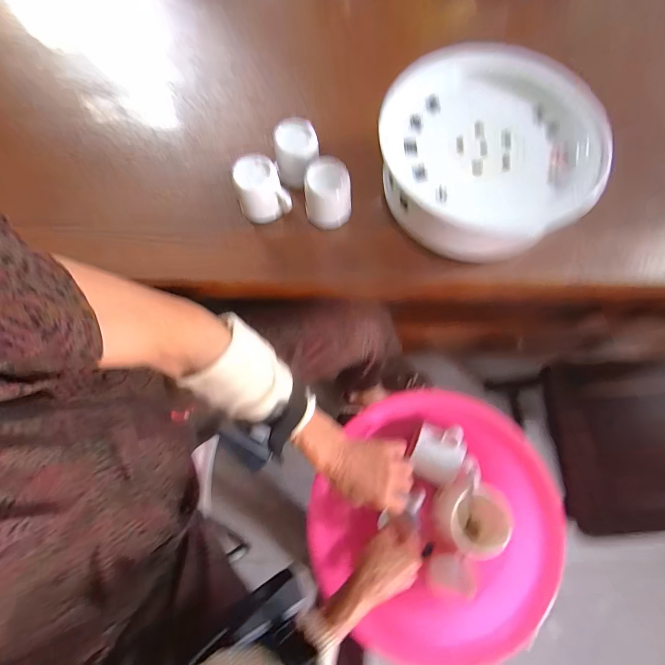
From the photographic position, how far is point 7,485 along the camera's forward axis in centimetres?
21.0

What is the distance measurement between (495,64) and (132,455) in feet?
1.837

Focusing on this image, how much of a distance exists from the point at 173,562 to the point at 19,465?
25.2 cm

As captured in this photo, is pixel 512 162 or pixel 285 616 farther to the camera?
pixel 512 162

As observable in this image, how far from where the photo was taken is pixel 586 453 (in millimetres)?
609

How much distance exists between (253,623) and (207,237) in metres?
0.406

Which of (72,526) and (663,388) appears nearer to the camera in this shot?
(72,526)

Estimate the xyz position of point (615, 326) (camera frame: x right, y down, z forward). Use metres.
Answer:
(0.464, -0.009, 0.575)

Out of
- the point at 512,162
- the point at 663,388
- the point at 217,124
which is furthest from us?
the point at 663,388

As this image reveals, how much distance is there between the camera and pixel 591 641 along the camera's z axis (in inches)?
28.22

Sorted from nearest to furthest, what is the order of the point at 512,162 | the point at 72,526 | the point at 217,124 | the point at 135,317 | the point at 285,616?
the point at 135,317 → the point at 72,526 → the point at 285,616 → the point at 512,162 → the point at 217,124

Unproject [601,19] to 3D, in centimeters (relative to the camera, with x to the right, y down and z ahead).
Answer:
(50.8, -59.1, 66.2)

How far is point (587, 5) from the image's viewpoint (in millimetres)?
645

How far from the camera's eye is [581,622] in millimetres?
737

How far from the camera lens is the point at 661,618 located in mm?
687

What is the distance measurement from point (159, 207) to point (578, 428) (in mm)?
762

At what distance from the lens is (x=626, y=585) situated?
0.724 m

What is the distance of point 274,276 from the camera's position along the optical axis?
1.381 feet

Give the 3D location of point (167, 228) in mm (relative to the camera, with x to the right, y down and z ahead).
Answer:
(-203, -128, 431)

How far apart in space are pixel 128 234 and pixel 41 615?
1.230 feet

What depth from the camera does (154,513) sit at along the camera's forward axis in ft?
1.152

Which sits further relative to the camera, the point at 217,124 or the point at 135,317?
the point at 217,124

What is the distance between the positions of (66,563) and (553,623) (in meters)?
0.949
